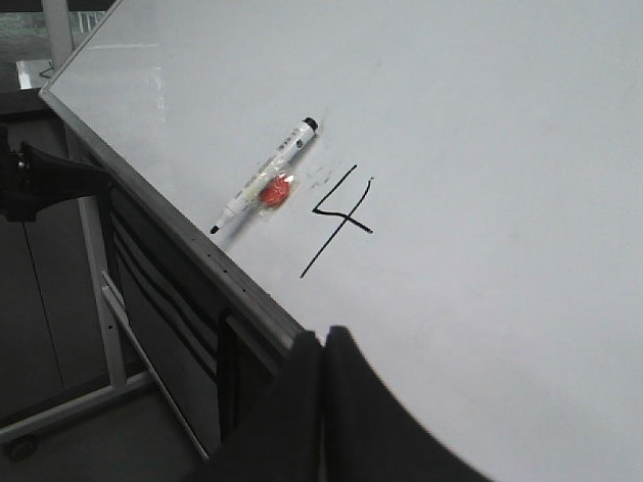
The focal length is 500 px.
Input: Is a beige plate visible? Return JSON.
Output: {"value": false}
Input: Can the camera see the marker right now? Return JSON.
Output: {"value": true}
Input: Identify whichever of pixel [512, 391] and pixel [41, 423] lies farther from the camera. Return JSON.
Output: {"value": "pixel [41, 423]"}
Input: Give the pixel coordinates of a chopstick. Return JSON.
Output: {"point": null}
